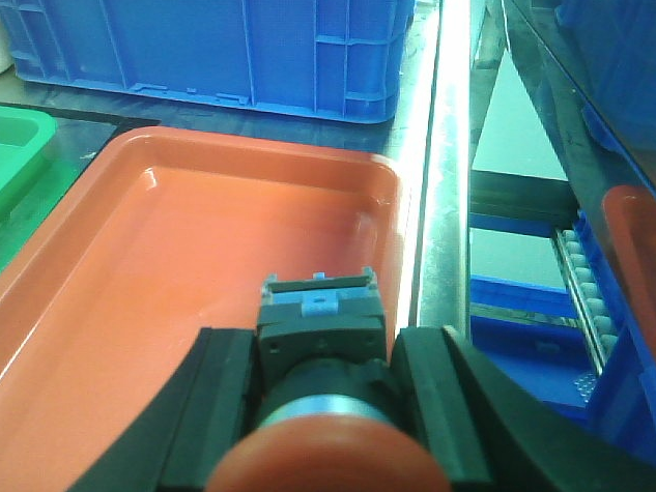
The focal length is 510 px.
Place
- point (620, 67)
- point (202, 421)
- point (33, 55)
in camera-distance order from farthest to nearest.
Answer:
point (33, 55)
point (620, 67)
point (202, 421)

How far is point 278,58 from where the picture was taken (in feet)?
1.581

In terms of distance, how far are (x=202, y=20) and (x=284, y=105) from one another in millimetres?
109

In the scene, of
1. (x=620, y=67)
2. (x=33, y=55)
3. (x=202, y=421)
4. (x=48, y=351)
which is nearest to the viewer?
(x=202, y=421)

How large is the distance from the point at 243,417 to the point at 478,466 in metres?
0.039

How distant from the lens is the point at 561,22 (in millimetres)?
616

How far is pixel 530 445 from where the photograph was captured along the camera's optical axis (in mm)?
73

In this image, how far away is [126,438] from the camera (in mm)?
79

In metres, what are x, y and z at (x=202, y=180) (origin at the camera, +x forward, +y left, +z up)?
(0.450, 0.111, 0.058)

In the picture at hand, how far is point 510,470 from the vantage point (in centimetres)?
7.5

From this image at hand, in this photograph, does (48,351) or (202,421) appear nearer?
(202,421)

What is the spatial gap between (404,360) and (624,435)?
55.4 cm

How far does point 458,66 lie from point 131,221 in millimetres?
382

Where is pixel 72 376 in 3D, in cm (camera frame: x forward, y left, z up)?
(32.4, 16.0, -8.2)

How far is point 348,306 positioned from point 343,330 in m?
0.012

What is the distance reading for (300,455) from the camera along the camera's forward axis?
0.067 m

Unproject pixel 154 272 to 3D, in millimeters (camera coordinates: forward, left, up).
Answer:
(381, 128, -20)

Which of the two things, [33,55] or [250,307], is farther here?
[33,55]

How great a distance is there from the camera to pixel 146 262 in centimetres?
38.7

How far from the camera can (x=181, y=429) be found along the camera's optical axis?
0.083 metres

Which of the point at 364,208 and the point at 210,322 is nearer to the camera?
the point at 210,322

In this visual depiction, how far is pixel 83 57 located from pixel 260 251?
0.310 meters

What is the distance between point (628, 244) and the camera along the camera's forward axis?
38.7 cm
